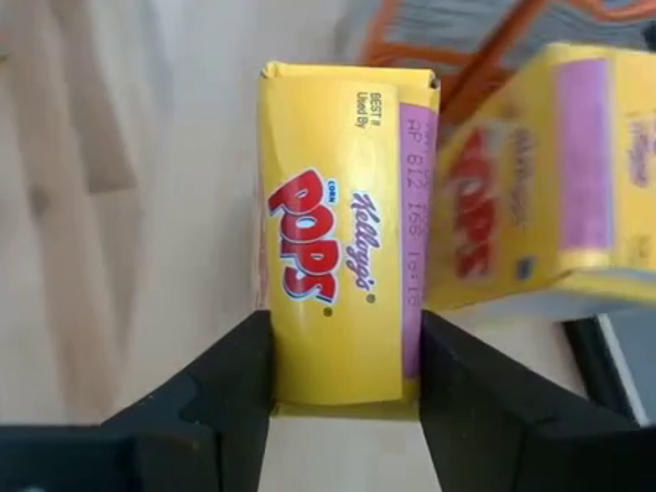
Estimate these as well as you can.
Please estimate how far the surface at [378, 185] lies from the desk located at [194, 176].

156 millimetres

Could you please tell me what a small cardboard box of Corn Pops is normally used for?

Holding breakfast cereal

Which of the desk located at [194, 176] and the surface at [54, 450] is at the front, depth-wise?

the surface at [54, 450]

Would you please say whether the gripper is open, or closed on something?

Closed on a box

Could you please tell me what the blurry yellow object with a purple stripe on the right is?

A Corn Pops cereal box

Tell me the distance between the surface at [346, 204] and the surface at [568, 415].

51 millimetres

